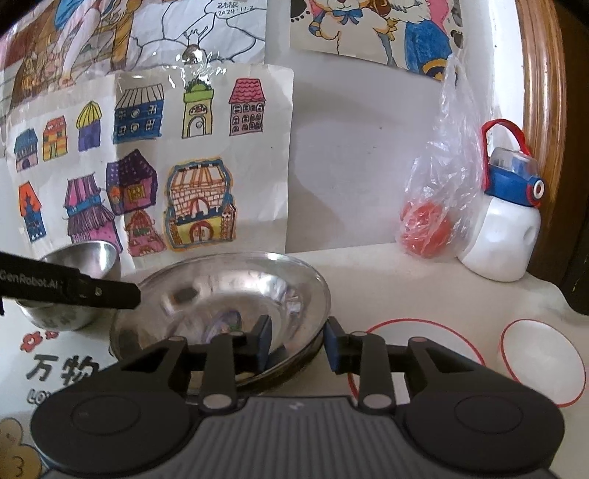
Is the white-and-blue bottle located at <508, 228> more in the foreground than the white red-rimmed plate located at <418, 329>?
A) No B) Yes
A) No
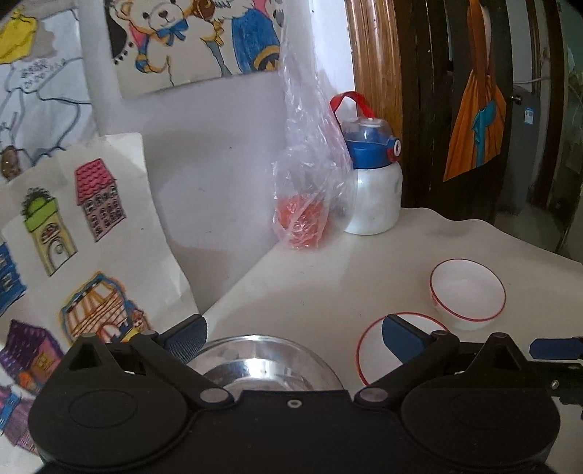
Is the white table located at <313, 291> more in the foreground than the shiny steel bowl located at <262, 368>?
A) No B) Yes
A) No
